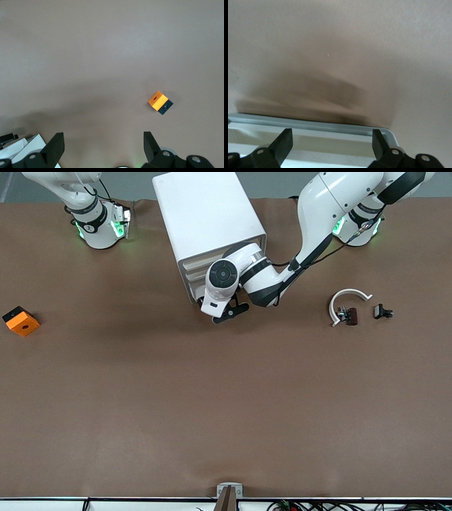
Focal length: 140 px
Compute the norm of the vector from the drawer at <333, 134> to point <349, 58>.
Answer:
123 mm
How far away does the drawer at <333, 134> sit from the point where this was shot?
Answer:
217 mm
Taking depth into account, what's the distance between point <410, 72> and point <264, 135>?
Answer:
238 mm
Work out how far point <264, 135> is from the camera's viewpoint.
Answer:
214 mm
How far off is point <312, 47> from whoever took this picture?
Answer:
174 mm
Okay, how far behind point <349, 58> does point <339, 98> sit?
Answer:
31 mm
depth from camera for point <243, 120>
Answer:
219 mm
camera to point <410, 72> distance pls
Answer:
181 mm
